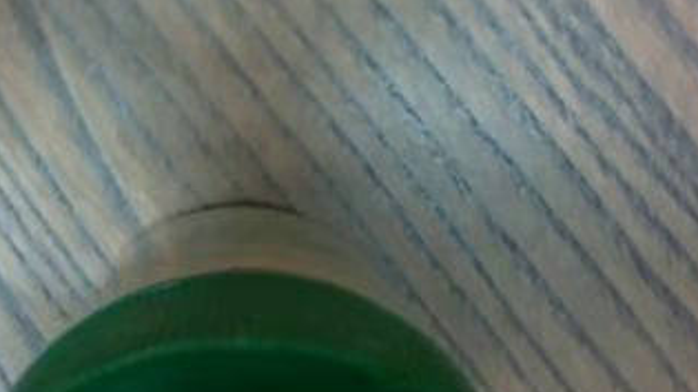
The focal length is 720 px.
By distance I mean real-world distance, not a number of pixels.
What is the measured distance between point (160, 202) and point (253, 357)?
86 millimetres

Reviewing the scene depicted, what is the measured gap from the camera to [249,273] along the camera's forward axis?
8.5 centimetres

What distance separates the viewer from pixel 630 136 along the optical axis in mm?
157

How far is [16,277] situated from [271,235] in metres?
0.06

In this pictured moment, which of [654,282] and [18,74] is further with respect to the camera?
[654,282]

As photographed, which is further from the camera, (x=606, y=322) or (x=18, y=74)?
(x=606, y=322)

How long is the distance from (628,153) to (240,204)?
81mm

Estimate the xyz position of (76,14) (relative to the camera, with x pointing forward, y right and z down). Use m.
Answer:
(0.137, -0.054, -0.036)

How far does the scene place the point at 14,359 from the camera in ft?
0.47

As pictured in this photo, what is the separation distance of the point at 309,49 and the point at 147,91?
0.03 m

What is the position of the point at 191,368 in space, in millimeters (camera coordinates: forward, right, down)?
(64, -14, 16)

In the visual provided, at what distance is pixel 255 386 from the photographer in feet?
0.21

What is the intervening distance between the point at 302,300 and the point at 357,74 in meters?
0.08

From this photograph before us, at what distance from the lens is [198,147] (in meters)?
0.14

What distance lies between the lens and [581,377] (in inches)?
6.35

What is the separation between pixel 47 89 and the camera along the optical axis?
13.8 cm

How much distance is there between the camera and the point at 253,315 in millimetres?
71

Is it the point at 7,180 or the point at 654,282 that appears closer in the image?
the point at 7,180

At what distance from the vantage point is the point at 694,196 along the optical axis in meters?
0.16

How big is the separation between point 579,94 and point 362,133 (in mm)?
45

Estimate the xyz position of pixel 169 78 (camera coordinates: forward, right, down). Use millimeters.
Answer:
(142, -36, -24)
